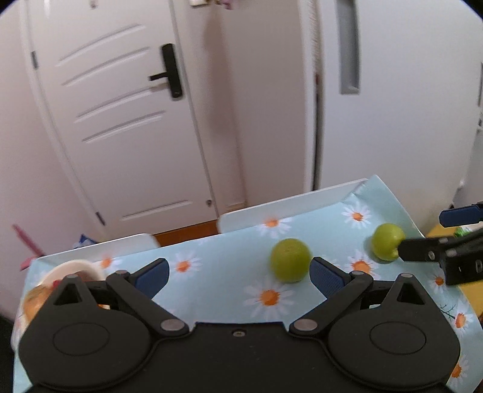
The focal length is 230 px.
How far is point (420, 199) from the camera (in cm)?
60.6
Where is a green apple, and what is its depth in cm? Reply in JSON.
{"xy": [290, 260], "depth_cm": 25.3}
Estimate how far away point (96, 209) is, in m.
1.24
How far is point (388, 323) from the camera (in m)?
0.05
